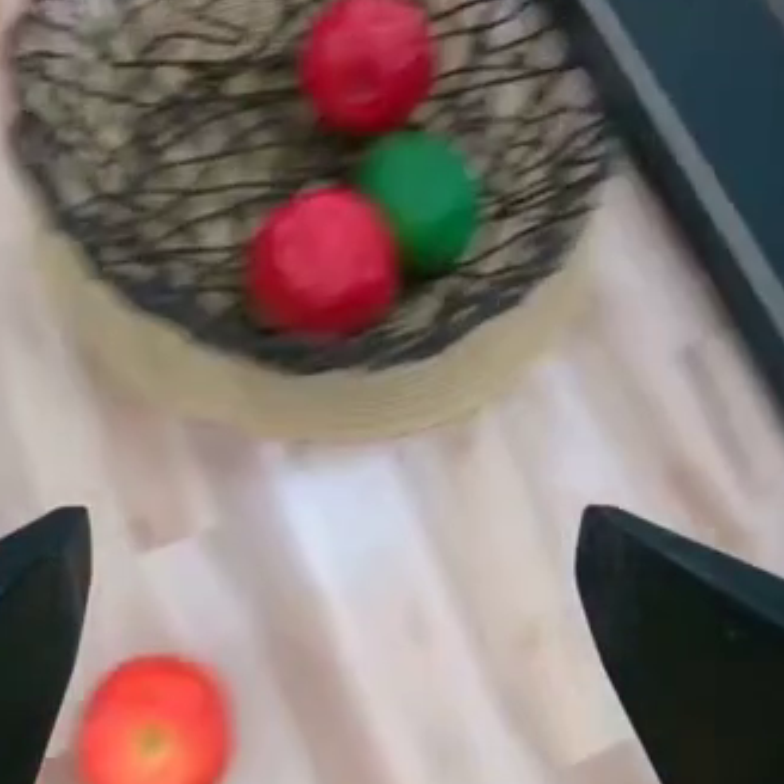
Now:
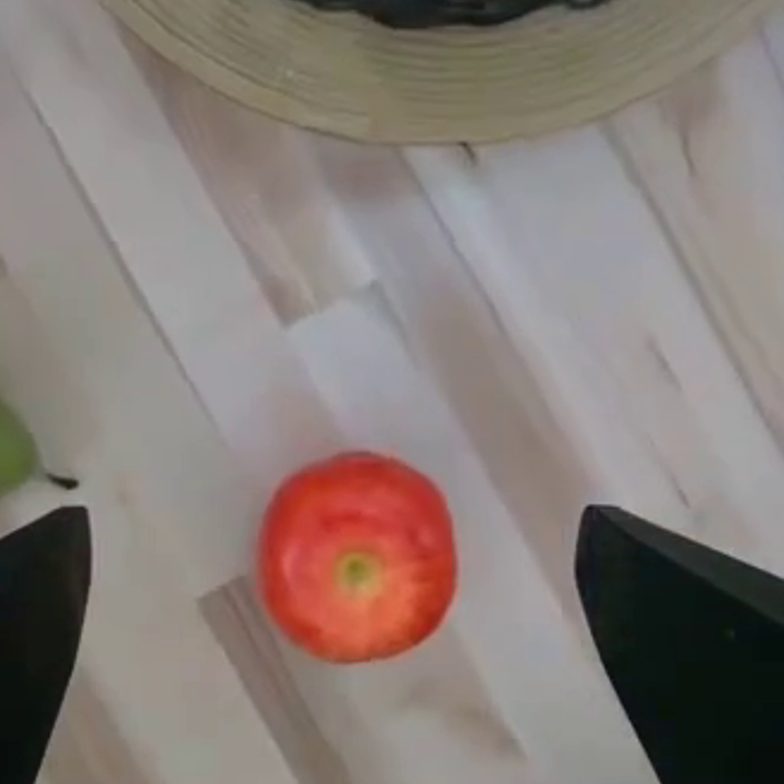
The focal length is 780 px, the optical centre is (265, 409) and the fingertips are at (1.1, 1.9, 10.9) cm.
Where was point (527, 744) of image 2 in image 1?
out of view
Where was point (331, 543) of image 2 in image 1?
[138, 717]
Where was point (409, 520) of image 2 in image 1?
[201, 710]
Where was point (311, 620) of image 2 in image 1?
[110, 776]
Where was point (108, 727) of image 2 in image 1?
out of view
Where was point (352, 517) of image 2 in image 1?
[159, 700]
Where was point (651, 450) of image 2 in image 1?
[405, 693]
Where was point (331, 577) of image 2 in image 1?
[131, 743]
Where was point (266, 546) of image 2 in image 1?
[90, 712]
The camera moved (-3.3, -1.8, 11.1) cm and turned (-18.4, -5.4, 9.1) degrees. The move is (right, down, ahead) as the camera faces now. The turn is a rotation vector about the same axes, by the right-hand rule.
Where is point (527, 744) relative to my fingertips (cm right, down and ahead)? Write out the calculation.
In image 1: out of view, so can't triangulate
Estimated depth ≈ 32.1 cm
Right of the camera = (x - centre x) × depth / focal length = (527 - 265) × 32.1 / 780 = 10.8 cm
Down from the camera = (y - centre y) × depth / focal length = (744 - 409) × 32.1 / 780 = 13.8 cm
Offset = (right, down, depth) - fingertips = (10.8, 13.8, 32.1) - (1.1, 1.9, 10.9) = (9.7, 11.9, 21.2) cm
Would the fingertips close on that exact spot? no
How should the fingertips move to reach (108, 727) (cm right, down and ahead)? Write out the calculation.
In image 1: out of view, so can't triangulate
Estimated depth ≈ 32.3 cm
Right of the camera ≈ -6.6 cm
Down from the camera ≈ 13.3 cm
Offset = (right, down, depth) - fingertips = (-6.6, 13.3, 32.3) - (1.1, 1.9, 10.9) = (-7.7, 11.4, 21.4) cm
Would the fingertips close on that exact spot? no
